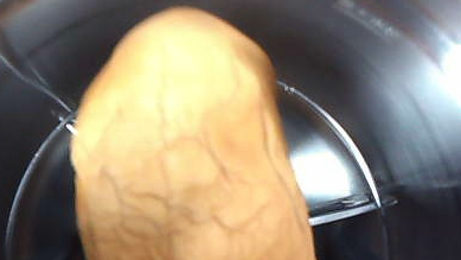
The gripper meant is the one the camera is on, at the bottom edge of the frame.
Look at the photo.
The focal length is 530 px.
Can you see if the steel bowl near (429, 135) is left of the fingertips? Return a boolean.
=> False
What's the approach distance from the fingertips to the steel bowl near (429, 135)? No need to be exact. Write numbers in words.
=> One centimetre
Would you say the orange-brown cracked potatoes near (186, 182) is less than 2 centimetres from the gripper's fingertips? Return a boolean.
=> False
